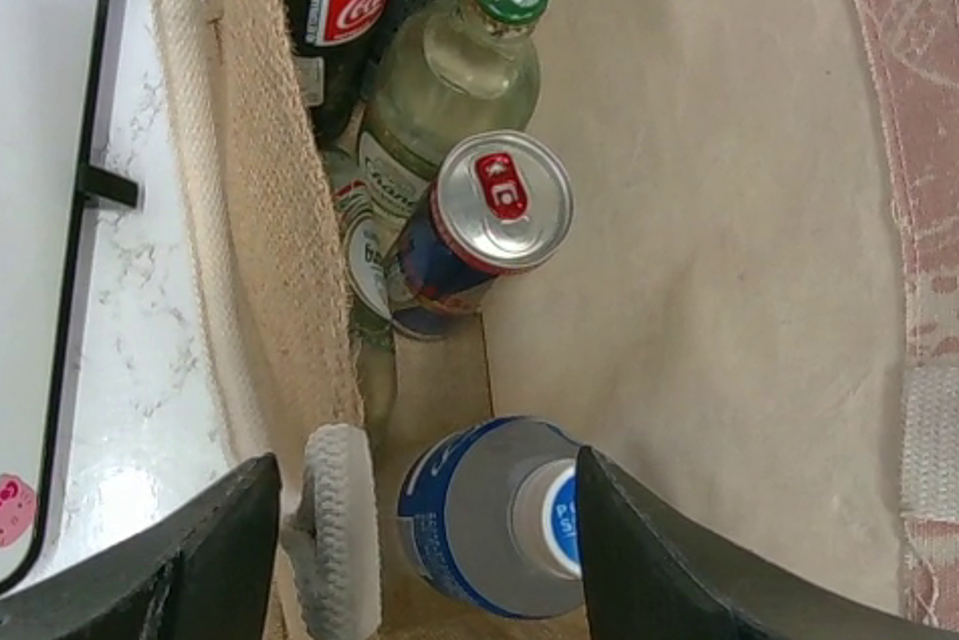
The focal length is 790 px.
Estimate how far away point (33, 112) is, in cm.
33.3
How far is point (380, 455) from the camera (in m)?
0.385
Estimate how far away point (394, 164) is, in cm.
33.2
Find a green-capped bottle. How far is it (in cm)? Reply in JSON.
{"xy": [459, 67], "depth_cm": 28.5}
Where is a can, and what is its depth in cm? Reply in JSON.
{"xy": [495, 215], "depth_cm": 27.8}
